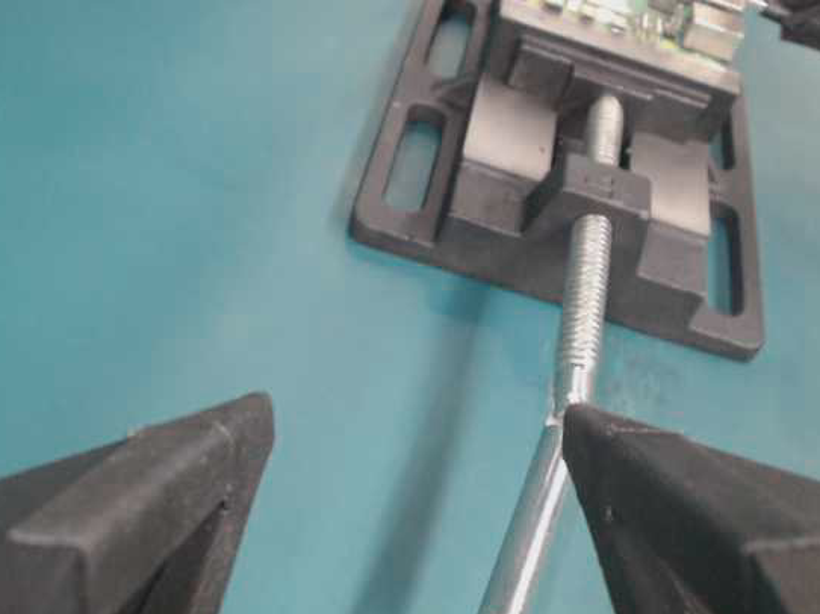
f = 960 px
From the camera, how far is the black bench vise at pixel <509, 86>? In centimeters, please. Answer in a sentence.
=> The estimated depth of the black bench vise at pixel <509, 86> from the camera is 39.5 cm.
